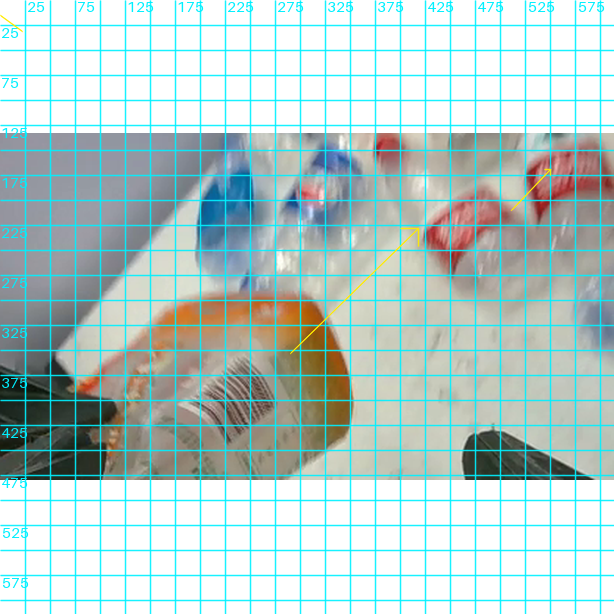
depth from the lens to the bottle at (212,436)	19.9 cm
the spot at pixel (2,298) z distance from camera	76.6 cm
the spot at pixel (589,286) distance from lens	51.1 cm
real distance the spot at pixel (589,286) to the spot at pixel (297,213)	28.4 cm
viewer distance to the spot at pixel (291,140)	75.6 cm
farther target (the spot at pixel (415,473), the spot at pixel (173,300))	The spot at pixel (173,300)
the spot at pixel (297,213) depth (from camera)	65.4 cm
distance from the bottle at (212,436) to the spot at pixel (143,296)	60.1 cm
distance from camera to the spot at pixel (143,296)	77.5 cm
